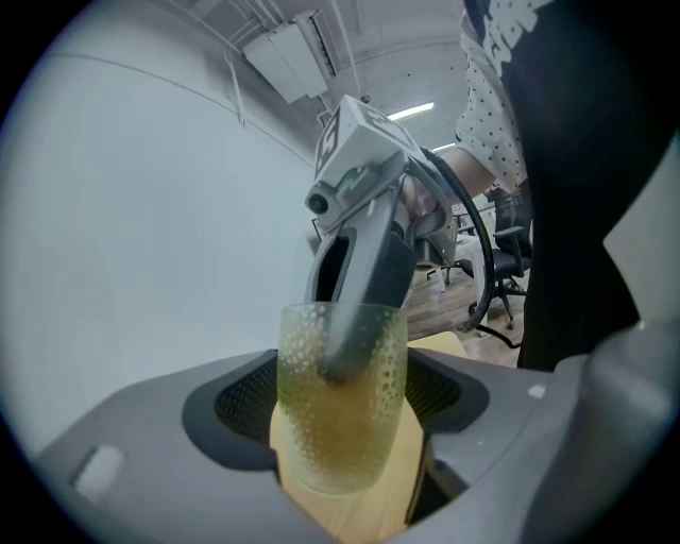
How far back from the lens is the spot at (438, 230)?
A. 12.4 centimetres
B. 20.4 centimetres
A. 12.4 centimetres
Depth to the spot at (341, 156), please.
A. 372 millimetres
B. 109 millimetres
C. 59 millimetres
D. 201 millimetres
B. 109 millimetres
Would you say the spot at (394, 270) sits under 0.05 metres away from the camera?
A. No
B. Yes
A. No
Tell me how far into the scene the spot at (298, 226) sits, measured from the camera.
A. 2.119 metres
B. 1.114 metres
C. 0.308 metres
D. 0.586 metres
B. 1.114 metres
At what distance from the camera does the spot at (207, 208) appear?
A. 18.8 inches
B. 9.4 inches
A. 18.8 inches
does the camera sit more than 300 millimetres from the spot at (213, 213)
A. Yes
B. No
A. Yes
